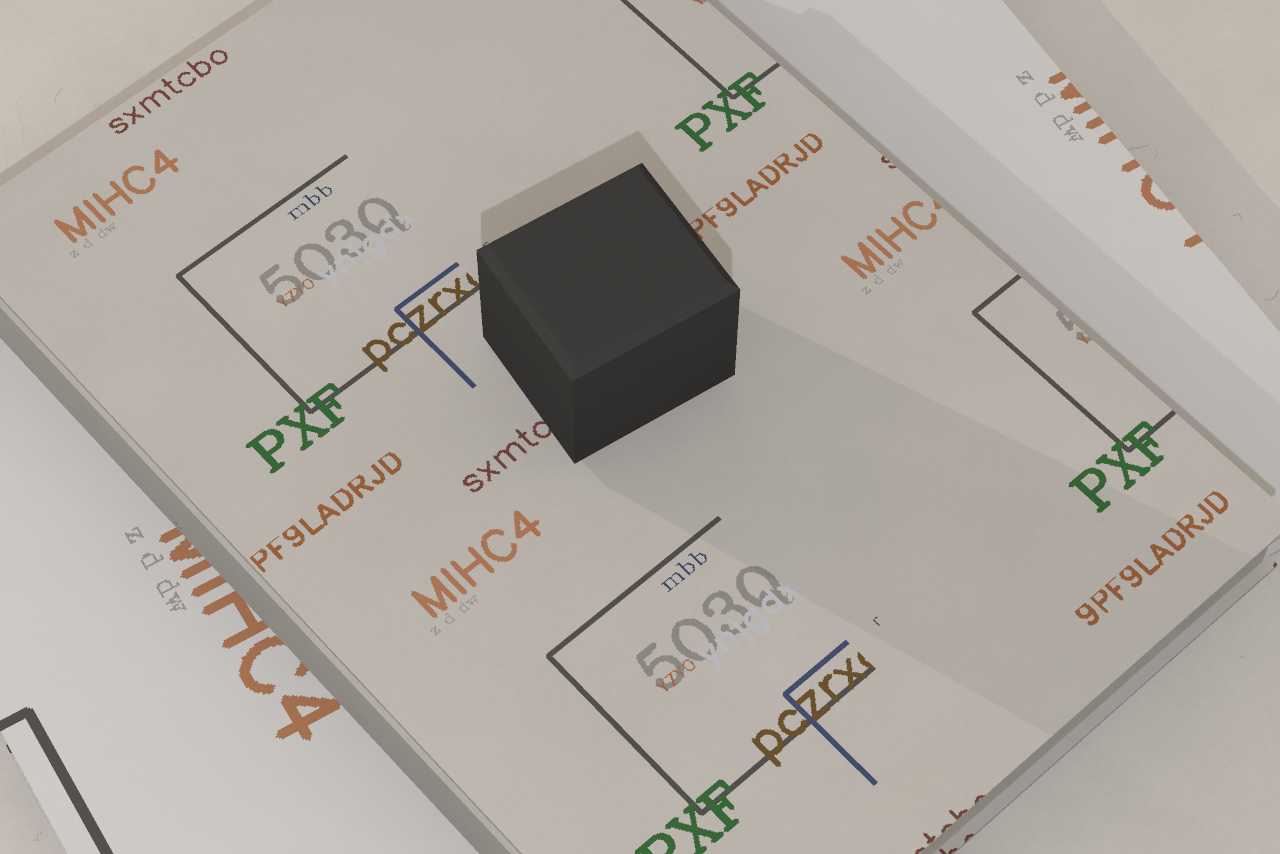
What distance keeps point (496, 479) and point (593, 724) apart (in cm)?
4.5

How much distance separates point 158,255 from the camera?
489mm

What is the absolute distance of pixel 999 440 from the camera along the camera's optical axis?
47.3 cm

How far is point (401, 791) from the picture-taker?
1.511ft

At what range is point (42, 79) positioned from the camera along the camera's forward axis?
0.539 m

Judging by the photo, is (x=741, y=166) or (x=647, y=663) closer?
(x=647, y=663)

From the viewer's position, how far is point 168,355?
1.573 feet

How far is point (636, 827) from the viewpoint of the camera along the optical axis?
44.0 cm

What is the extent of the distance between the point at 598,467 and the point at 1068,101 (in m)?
0.118

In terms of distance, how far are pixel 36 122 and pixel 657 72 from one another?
0.377 feet

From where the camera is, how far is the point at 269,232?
491mm

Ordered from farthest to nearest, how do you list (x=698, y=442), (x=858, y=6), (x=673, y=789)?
1. (x=858, y=6)
2. (x=698, y=442)
3. (x=673, y=789)

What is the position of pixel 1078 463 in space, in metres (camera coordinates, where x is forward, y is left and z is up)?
(0.471, -0.070, -0.006)

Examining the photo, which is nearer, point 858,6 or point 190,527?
point 190,527

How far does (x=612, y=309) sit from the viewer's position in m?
0.450

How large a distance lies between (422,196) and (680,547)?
0.257 feet

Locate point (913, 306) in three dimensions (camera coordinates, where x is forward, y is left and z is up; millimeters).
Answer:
(485, -45, 20)
